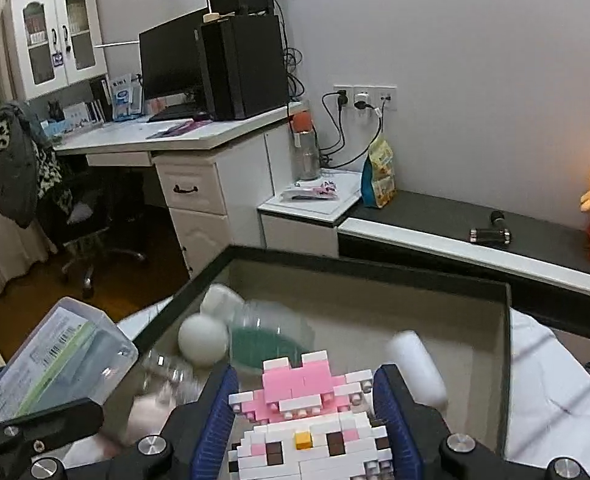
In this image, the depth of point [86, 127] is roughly 1.99 meters.
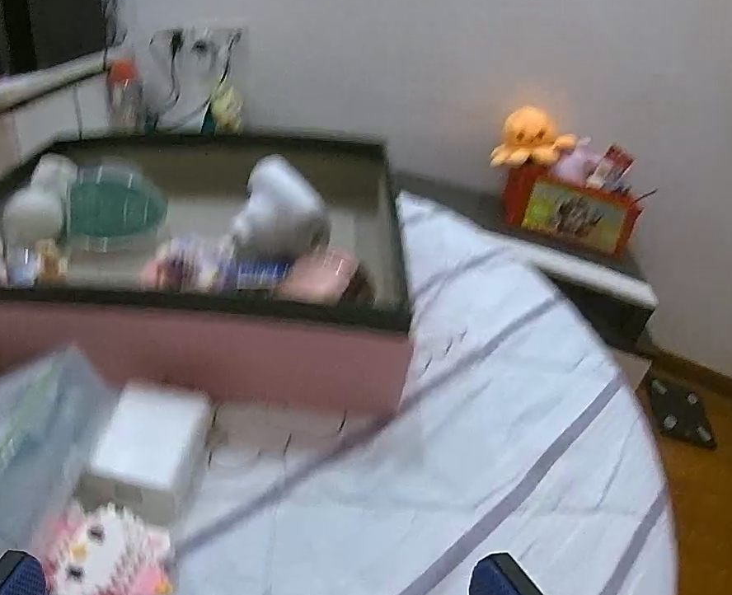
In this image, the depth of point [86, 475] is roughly 0.16 meters.
